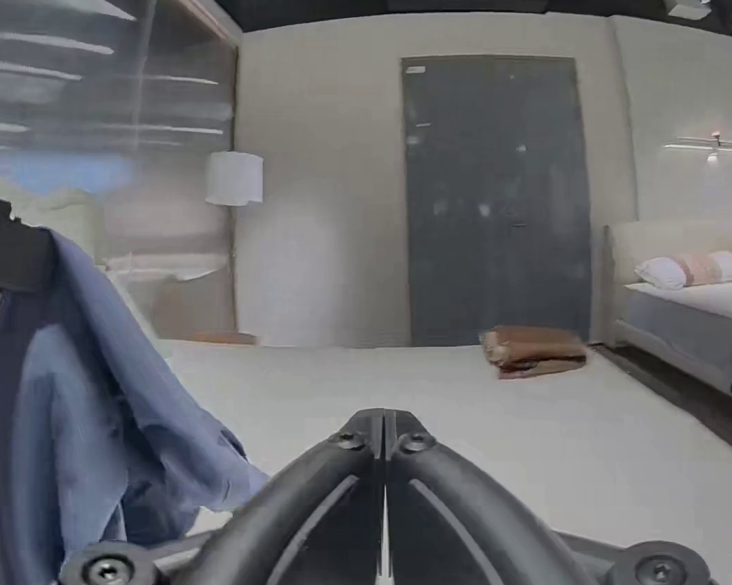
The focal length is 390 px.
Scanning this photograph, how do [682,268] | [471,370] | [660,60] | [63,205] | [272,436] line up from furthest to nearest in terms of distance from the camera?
[660,60]
[682,268]
[63,205]
[471,370]
[272,436]

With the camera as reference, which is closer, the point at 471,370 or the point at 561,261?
the point at 471,370

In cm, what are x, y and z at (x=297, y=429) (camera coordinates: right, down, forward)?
(-14.2, 28.4, 78.3)

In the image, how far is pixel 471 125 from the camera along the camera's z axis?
2.736 m

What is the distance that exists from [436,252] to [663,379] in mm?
1825

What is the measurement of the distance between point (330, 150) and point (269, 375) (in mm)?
2206

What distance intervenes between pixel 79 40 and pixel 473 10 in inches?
111.75

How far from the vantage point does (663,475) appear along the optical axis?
0.460 meters

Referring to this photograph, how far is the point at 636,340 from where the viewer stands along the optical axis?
2254 mm

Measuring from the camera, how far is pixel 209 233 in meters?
2.700

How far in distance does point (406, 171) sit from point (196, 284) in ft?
5.638

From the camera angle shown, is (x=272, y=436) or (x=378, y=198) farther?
(x=378, y=198)

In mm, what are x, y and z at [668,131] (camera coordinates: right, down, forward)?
(2529, -1278, 2459)

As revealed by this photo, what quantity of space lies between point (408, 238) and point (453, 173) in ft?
1.980

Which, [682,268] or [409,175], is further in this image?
[409,175]

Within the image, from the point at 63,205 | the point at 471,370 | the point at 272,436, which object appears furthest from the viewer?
the point at 63,205

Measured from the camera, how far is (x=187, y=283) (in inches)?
95.97

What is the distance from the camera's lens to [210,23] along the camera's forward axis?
7.856 feet

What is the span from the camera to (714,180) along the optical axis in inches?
95.58

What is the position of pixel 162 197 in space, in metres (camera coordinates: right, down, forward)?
(-1.241, -0.539, 2.149)

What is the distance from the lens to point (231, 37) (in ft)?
8.889

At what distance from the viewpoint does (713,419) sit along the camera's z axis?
130.6cm

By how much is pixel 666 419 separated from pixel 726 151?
3450mm
